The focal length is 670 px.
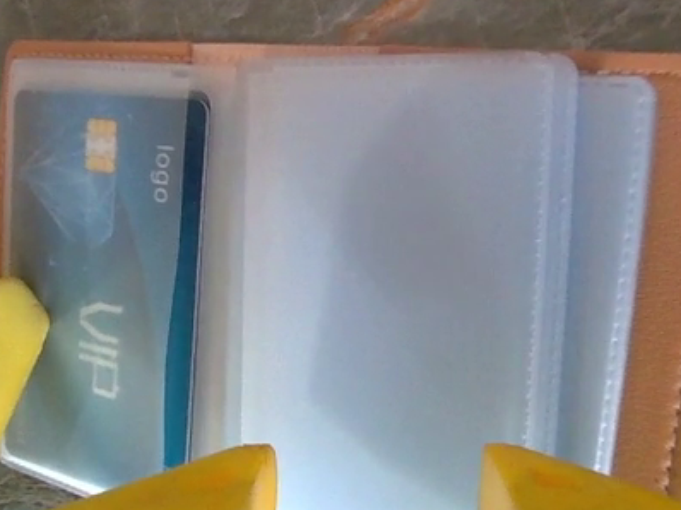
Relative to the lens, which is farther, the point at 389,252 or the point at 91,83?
the point at 91,83

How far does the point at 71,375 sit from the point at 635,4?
0.133 metres

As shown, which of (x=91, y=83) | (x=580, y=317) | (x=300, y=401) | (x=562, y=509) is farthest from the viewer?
(x=91, y=83)

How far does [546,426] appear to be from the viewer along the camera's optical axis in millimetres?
99

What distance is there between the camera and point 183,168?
13.0cm

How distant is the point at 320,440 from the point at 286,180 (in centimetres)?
4.6

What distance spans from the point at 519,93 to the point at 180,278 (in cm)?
7.3

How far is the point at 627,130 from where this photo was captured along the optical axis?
0.296ft

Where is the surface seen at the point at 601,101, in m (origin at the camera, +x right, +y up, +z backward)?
(0.037, 0.022, -0.091)

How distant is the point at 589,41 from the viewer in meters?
0.101

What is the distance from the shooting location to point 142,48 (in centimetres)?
14.7

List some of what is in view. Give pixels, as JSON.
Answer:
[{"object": "fanned clear sleeves", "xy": [406, 317]}]

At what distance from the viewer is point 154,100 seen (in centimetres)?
13.3

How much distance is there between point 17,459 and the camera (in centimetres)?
16.1

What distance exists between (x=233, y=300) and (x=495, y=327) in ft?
0.164

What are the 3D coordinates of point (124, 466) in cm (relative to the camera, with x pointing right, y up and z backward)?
(-4.5, -4.4, -14.4)

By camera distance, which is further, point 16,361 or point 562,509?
point 16,361

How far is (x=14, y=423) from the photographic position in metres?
0.161
